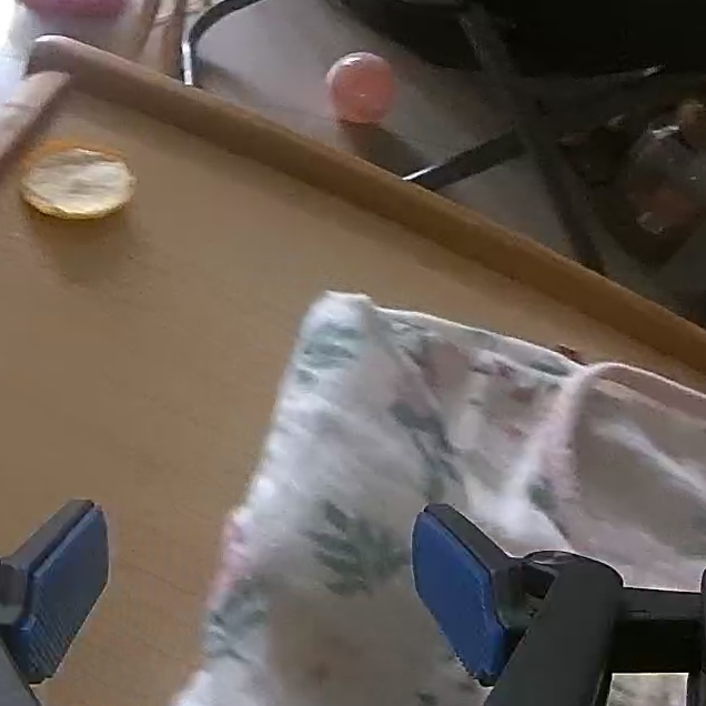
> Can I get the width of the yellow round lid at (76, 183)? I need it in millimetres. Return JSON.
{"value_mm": 35}
